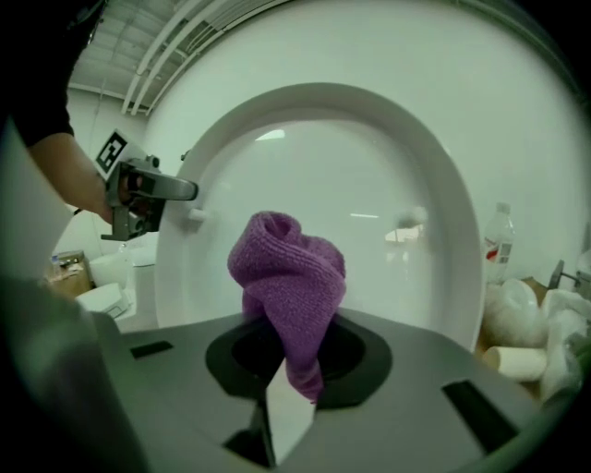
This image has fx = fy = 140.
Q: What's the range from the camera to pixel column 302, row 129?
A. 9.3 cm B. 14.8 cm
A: B
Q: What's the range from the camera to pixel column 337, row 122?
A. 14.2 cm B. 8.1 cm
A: A
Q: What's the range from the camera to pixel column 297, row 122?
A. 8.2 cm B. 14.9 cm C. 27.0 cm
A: B
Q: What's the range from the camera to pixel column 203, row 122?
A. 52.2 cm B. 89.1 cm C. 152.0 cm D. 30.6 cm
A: A
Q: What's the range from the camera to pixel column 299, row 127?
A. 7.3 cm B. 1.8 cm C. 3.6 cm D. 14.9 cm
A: D
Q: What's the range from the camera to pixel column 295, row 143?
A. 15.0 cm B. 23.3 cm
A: A
